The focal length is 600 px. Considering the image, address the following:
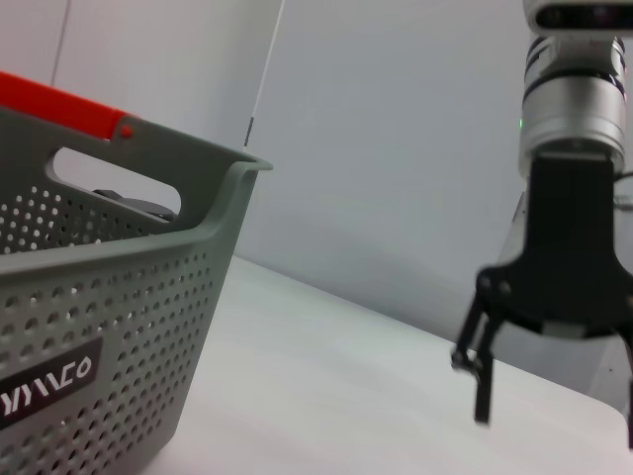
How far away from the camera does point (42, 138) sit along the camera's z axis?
43.3cm

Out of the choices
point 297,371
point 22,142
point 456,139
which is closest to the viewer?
point 22,142

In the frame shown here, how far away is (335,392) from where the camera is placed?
537 millimetres

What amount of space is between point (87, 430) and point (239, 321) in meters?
0.370

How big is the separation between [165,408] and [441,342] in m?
0.495

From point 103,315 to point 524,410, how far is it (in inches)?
20.26

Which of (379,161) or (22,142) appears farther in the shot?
(379,161)

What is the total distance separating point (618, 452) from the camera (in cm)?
59.7

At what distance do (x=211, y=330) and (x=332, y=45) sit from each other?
444 millimetres

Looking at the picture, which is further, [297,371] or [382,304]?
[382,304]

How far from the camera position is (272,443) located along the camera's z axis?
0.427 meters

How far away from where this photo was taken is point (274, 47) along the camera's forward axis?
0.845 m

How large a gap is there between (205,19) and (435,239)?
406mm

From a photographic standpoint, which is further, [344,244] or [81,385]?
[344,244]

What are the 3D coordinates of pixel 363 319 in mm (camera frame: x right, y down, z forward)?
(68, 99, 768)

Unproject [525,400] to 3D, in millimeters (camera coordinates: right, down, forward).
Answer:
(234, 173, 661)

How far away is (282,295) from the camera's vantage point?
76.5cm

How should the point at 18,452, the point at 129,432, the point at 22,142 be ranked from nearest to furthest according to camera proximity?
the point at 18,452 → the point at 129,432 → the point at 22,142

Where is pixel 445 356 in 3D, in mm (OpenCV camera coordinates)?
(162, 138, 724)

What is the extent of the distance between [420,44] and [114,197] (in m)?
0.489

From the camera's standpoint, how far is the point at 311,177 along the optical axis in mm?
853

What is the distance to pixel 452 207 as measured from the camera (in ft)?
2.667

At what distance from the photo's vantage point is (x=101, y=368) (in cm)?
26.1
